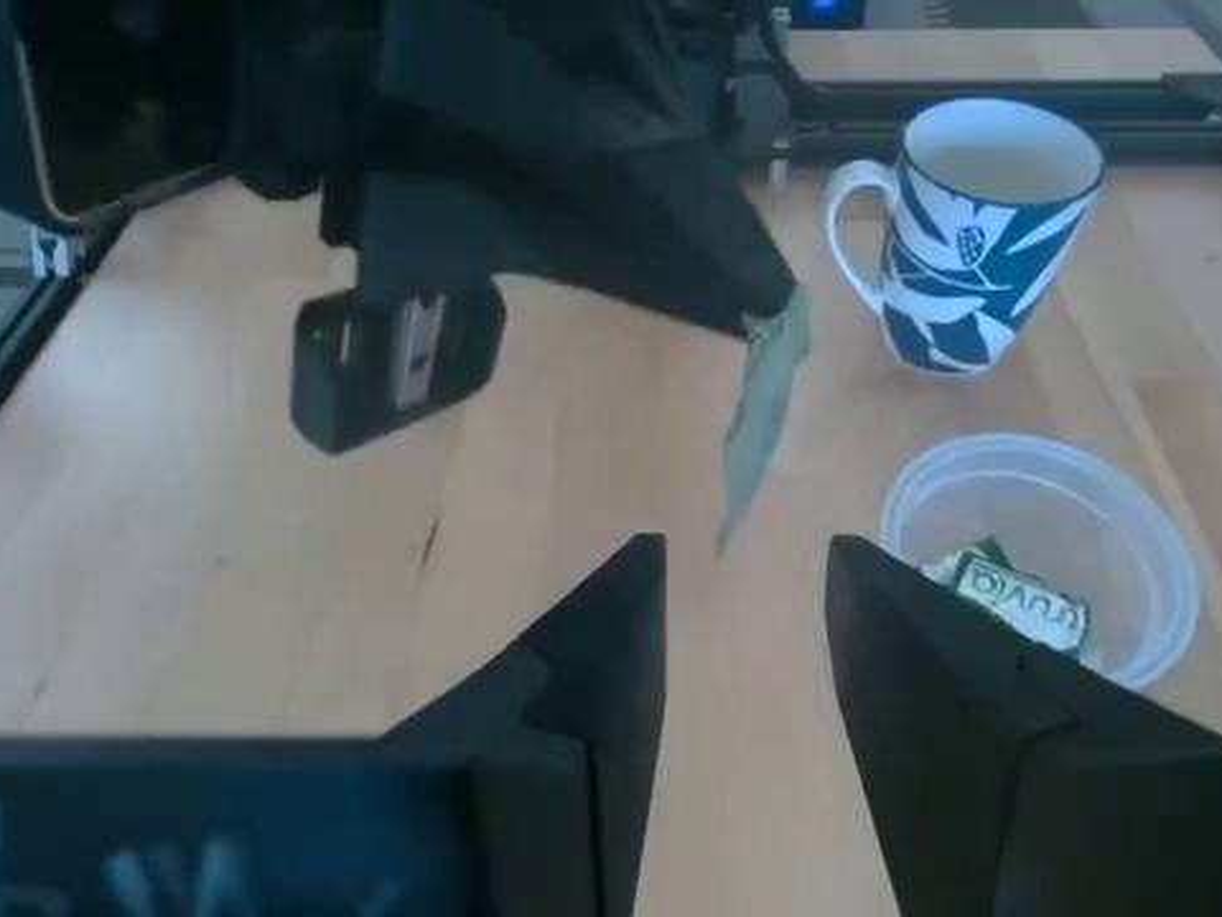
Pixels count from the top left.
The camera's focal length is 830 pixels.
Does the tall cup stretch wider than 9 inches? Write 1 for yes and 0 for no. Answer: 0
